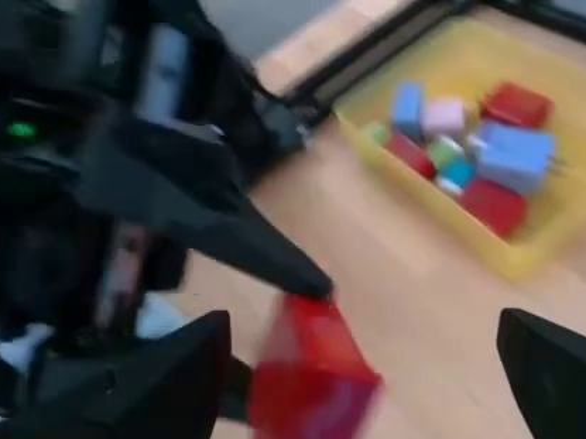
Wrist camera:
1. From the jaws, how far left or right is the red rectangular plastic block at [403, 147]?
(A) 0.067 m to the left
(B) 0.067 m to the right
B
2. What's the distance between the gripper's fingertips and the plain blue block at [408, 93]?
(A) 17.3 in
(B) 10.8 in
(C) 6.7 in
A
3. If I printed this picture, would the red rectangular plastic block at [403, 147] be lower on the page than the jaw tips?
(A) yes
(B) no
B
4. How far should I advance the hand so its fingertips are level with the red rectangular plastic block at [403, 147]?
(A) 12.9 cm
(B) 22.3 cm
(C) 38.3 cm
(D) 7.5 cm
C
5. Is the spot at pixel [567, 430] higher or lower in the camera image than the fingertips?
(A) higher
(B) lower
B
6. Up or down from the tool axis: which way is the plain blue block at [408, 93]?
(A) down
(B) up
B
